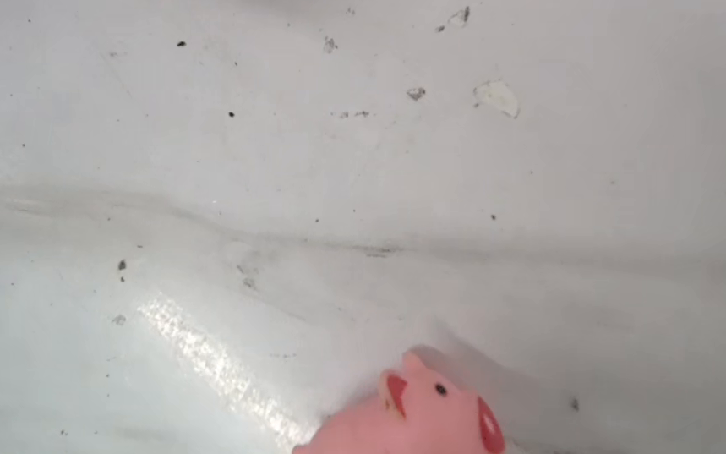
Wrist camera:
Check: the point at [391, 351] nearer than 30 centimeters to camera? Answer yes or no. yes
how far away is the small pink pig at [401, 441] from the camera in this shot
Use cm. 14.9 centimeters
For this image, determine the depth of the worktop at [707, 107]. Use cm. 14.8 centimeters
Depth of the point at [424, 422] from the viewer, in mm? 148 millimeters
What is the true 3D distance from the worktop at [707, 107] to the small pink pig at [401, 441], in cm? 11.4 centimeters
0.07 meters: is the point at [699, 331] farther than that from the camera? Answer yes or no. yes
